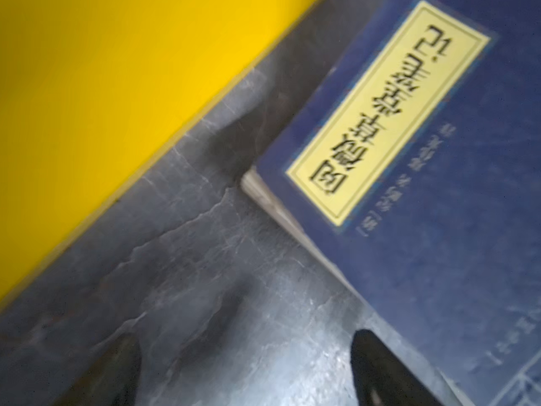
What width must the gripper clear to close on the yellow label @ (435, 46)? No need to be exact.
Answer:
1 inch
what depth is the yellow label @ (435, 46) at
No need to be exact.
Answer:
4 inches
